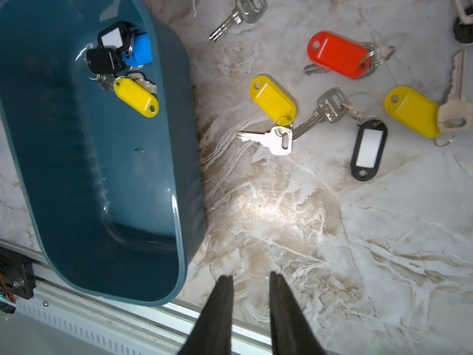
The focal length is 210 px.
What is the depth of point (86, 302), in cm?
32.0
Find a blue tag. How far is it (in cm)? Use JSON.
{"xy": [140, 58], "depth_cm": 20.1}
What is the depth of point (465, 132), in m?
0.159
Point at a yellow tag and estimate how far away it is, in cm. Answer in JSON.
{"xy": [129, 90], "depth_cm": 20.9}
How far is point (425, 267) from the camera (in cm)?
18.8
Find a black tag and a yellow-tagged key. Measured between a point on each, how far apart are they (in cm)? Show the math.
Black tag: at (372, 132), depth: about 17.2 cm
Yellow-tagged key: at (408, 106), depth: about 16.3 cm
Offset in the image plane: about 2.8 cm
Depth offset = 17.2 - 16.3 = 0.9 cm
Total distance = sqrt(offset in the image plane^2 + depth offset^2) = sqrt(2.8^2 + 0.9^2) = 2.9 cm
